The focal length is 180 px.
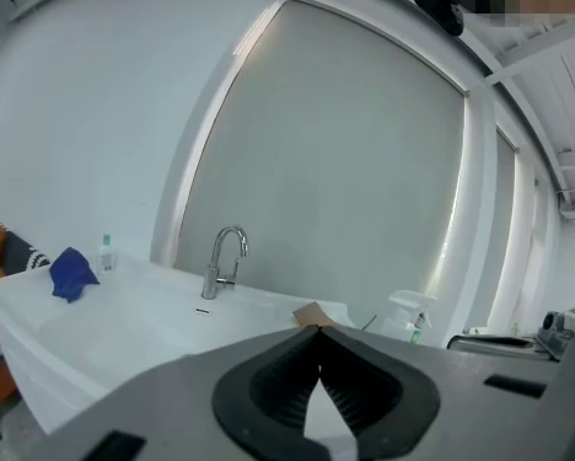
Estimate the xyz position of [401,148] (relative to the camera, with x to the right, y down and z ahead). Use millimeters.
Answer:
(648, -494, 909)

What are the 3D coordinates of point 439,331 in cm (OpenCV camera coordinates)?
(96.7, 66.5, 86.5)

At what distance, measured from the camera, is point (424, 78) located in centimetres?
91.2

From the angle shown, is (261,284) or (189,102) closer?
(189,102)

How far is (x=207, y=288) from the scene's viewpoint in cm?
57.9

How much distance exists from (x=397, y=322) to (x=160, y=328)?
0.55 metres

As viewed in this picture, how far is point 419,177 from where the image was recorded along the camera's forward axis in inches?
36.87

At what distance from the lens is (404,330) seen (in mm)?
271

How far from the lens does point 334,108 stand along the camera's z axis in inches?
33.58

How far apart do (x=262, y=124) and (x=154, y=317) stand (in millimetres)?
858

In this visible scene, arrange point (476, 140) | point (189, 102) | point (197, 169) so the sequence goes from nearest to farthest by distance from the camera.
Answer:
1. point (189, 102)
2. point (197, 169)
3. point (476, 140)

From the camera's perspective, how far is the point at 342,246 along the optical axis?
0.90 metres

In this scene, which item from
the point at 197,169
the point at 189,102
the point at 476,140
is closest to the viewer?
the point at 189,102

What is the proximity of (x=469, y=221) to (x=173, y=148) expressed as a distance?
5.405ft

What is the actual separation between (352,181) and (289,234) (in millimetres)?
414

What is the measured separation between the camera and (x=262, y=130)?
822 mm

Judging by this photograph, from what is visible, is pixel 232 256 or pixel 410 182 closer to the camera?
pixel 232 256

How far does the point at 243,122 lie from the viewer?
811 mm

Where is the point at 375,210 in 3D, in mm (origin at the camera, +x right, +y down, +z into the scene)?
(463, -109, 910)

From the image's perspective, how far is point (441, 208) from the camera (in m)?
0.97

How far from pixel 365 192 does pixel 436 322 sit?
1.00 metres

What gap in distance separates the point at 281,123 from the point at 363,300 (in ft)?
3.33

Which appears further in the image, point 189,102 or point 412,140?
point 412,140
